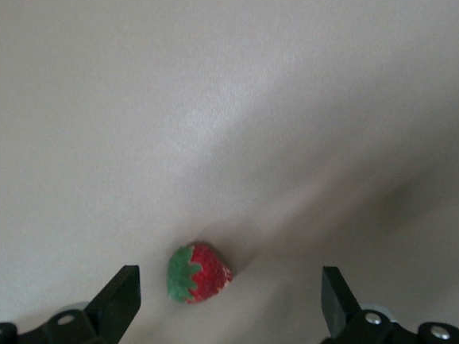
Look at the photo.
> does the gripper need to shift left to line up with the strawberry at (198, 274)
Yes.
